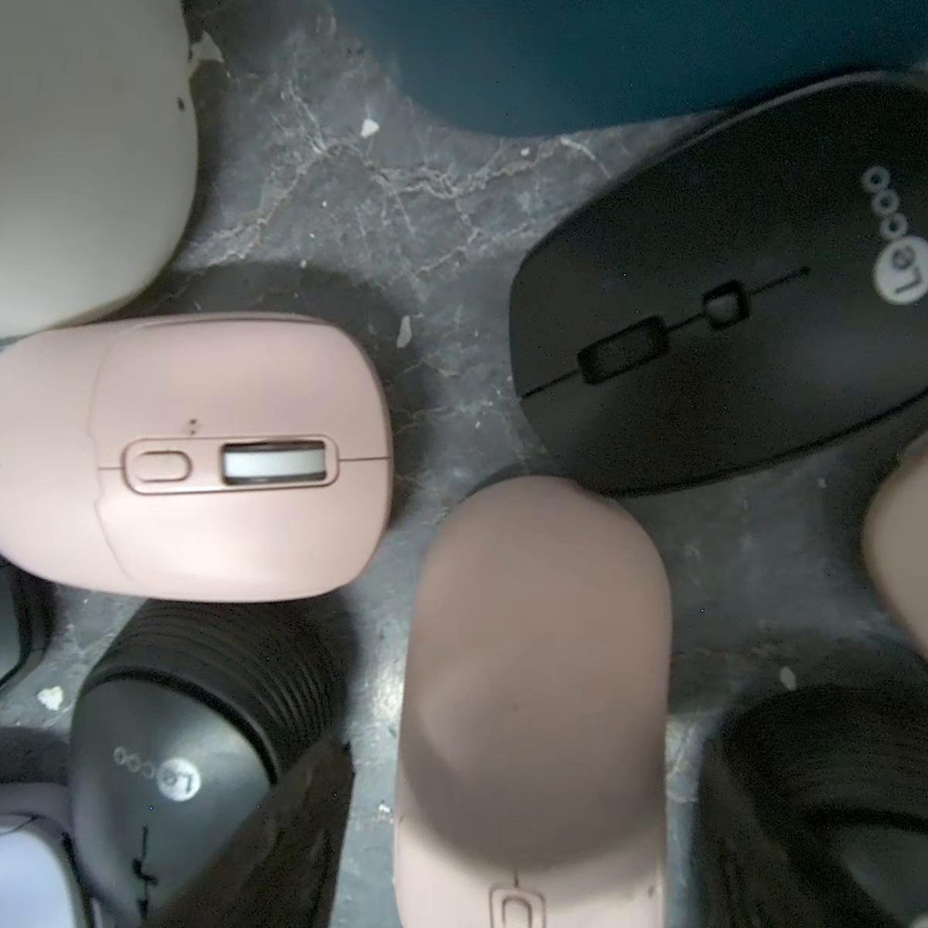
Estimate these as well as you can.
Along the gripper's pointing direction, how far is the fingertip plane from the pink mouse? Tell me briefly. -> 0.5 cm along the approach axis.
how much left or right till im lined up with the pink mouse
Tell me briefly. -> Should be 0.1 cm to the right.
In the wrist image, what vertical offset does the pink mouse have from the end effector's pointing axis? Tell me briefly. -> 1.3 cm up relative to the gripper axis.
